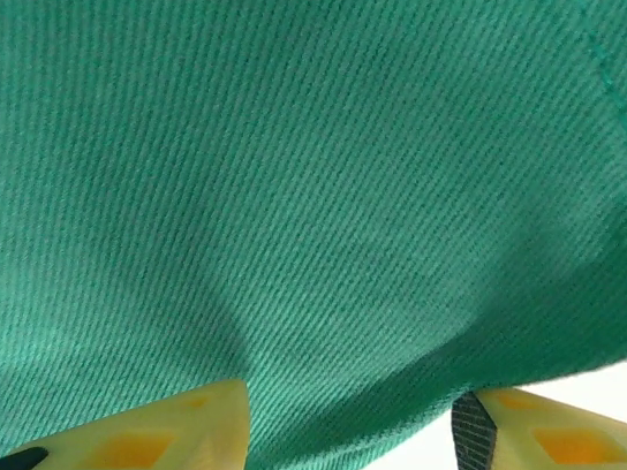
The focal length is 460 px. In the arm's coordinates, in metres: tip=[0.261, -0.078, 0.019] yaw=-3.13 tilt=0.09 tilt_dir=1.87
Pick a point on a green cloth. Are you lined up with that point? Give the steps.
Green cloth: at (376, 183)
Going straight down, the gripper lands at: (354, 398)
Offset right in the image ≈ 0.005 m
Offset up in the image ≈ 0.046 m
Image right, in the arm's axes = (cos(yaw), sin(yaw)) = (cos(-3.13), sin(-3.13)) = (-1.000, -0.012)
Image up, in the arm's axes = (-sin(yaw), cos(yaw)) = (0.012, -1.000)
Move = offset right × image right + offset up × image up = 0.005 × (-1.000, -0.012) + 0.046 × (0.012, -1.000) = (-0.004, -0.046) m
Target = tip + move = (0.261, -0.078) + (-0.004, -0.046) = (0.257, -0.124) m
Distance to move = √((-0.004)² + (-0.046)²) = 0.046 m
Lined up (within 0.02 m)? 0.046 ≥ 0.02, so no
